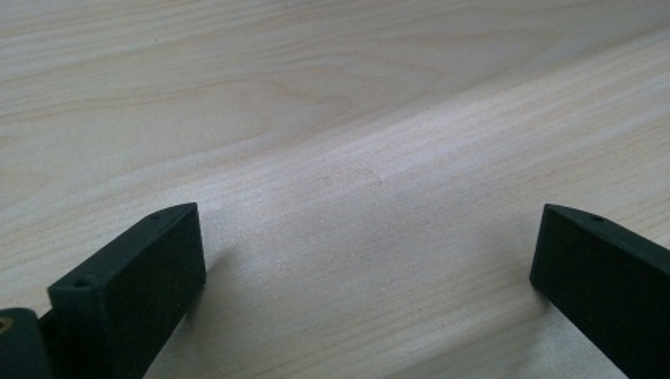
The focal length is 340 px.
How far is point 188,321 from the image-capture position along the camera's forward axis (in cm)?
9.1

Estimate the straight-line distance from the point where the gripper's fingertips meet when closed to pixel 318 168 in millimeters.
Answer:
21

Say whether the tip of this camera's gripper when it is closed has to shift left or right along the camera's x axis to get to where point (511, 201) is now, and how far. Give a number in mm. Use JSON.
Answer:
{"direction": "right", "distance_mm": 47}

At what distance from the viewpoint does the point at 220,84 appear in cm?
13.3

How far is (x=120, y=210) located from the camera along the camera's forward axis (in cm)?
10.6

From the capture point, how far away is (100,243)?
101 mm

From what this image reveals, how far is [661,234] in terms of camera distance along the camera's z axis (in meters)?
0.105

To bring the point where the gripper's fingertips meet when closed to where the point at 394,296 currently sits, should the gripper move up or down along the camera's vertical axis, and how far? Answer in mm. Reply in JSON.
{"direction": "down", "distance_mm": 23}

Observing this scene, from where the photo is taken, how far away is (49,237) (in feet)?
0.334

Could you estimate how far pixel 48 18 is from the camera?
15.1 cm

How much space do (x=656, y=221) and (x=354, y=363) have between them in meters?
0.104

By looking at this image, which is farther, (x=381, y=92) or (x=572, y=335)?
(x=381, y=92)

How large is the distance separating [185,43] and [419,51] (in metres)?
0.099

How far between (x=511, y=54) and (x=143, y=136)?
15.0 centimetres

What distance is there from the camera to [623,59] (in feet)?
0.470

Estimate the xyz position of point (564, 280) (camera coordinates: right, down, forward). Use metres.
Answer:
(0.052, 0.021, 0.076)

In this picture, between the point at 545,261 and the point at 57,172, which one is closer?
the point at 545,261

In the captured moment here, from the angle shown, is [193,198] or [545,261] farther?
[193,198]

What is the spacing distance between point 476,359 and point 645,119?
114mm

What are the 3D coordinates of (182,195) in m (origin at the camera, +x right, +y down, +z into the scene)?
(-0.048, 0.002, 0.109)

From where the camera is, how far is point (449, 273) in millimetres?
99

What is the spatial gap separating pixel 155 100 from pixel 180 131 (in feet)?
0.064

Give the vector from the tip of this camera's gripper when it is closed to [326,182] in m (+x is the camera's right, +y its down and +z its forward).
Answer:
(-0.013, -0.009, 0.000)

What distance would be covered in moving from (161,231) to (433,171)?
0.084m

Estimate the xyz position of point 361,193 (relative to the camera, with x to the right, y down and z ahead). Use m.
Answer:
(0.009, 0.001, 0.111)
